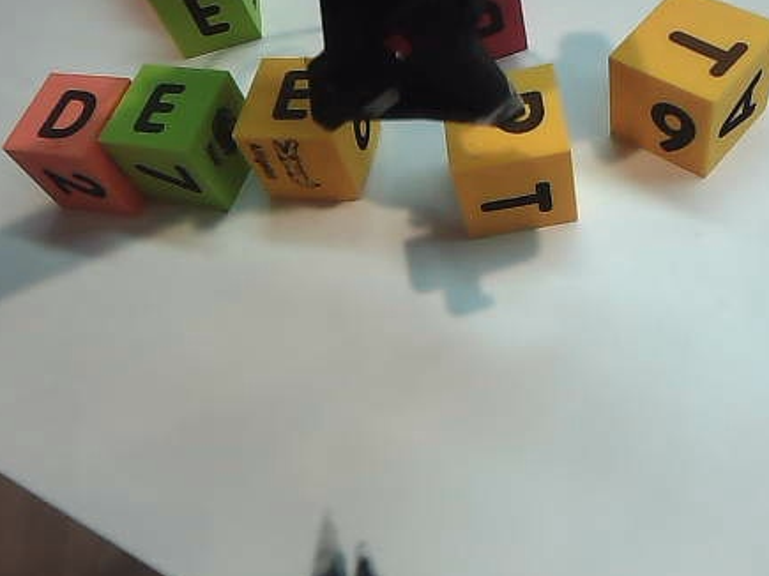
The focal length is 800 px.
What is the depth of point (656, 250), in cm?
34.6
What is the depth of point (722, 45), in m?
0.33
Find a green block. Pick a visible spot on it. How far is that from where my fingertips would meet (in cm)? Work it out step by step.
Where the fingertips would meet: at (346, 571), depth ≈ 9.6 cm
Green block: at (167, 136), depth ≈ 37.5 cm
Forward = object depth - fingertip depth = 37.5 - 9.6 = 27.9 cm
Right of the fingertips ≈ -11.0 cm
Down from the fingertips ≈ -9.4 cm
Straight-line distance = √(forward² + right² + down²) = √(27.9² + (-11.0)² + (-9.4)²) = 31.4 cm
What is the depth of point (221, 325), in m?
0.37
